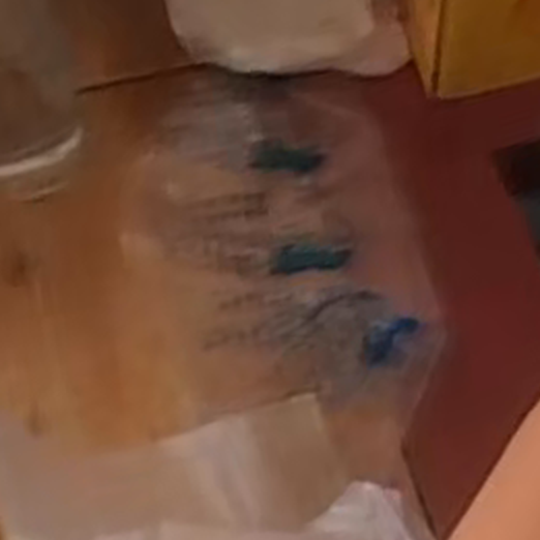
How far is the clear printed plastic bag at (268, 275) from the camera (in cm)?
64.5
